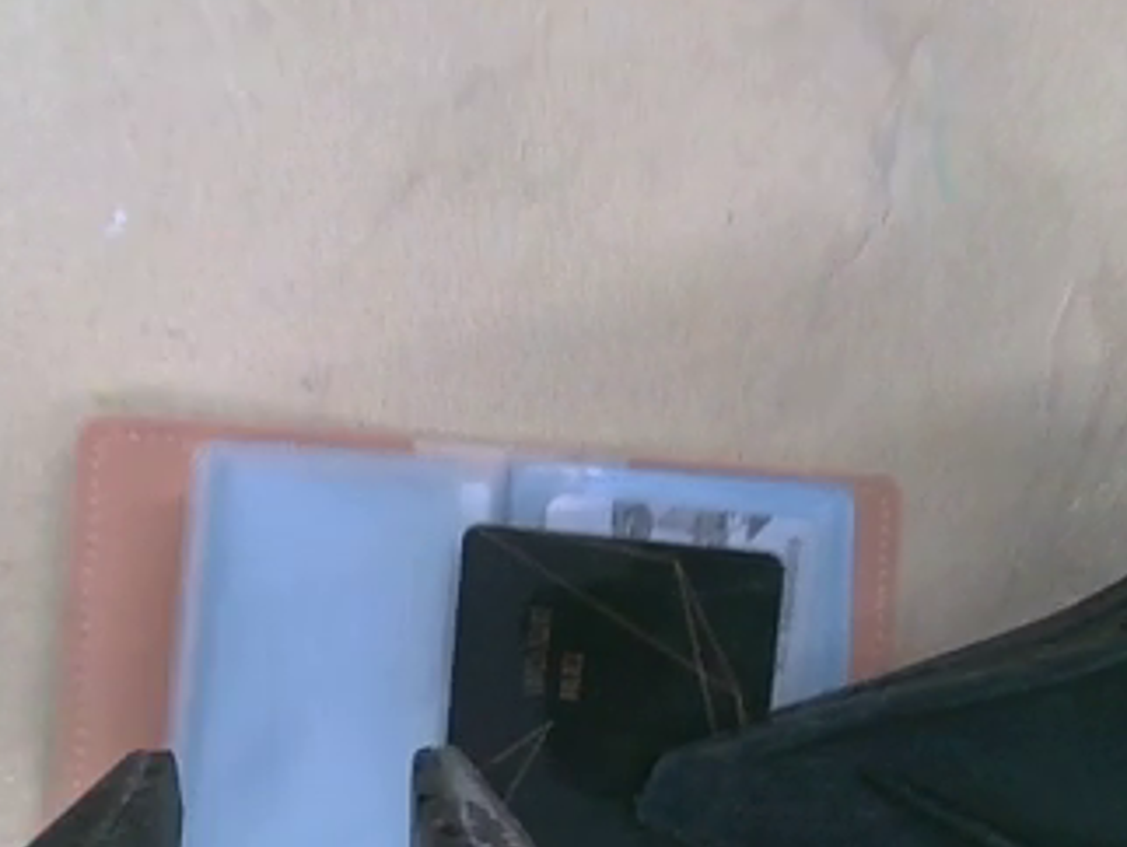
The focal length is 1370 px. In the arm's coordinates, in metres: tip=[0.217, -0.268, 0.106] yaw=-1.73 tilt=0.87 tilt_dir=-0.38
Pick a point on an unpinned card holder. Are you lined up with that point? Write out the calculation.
Unpinned card holder: at (264, 698)
Where the gripper would land, going straight down: (187, 702)
Offset right in the image ≈ 0.013 m
Offset up in the image ≈ 0.000 m
Image right, in the arm's axes = (cos(yaw), sin(yaw)) = (cos(-1.73), sin(-1.73)) = (-0.159, -0.987)
Image up, in the arm's axes = (-sin(yaw), cos(yaw)) = (0.987, -0.159)
Move = offset right · image right + offset up · image up = 0.013 · (-0.159, -0.987) + 0.000 · (0.987, -0.159) = (-0.002, -0.013) m
Target = tip + move = (0.217, -0.268) + (-0.002, -0.013) = (0.215, -0.281) m
Distance to move = √((-0.002)² + (-0.013)²) = 0.013 m
Lined up (within 0.02 m)? 0.013 < 0.02, so yes
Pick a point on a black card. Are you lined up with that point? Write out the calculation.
Black card: at (614, 663)
Where the gripper would land, going straight down: (187, 702)
Offset right in the image ≈ 0.072 m
Offset up in the image ≈ 0.005 m
Image right, in the arm's axes = (cos(yaw), sin(yaw)) = (cos(-1.73), sin(-1.73)) = (-0.159, -0.987)
Image up, in the arm's axes = (-sin(yaw), cos(yaw)) = (0.987, -0.159)
Move = offset right · image right + offset up · image up = 0.072 · (-0.159, -0.987) + 0.005 · (0.987, -0.159) = (-0.007, -0.072) m
Target = tip + move = (0.217, -0.268) + (-0.007, -0.072) = (0.210, -0.340) m
Distance to move = √((-0.007)² + (-0.072)²) = 0.072 m
Lined up (within 0.02 m)? 0.072 ≥ 0.02, so no
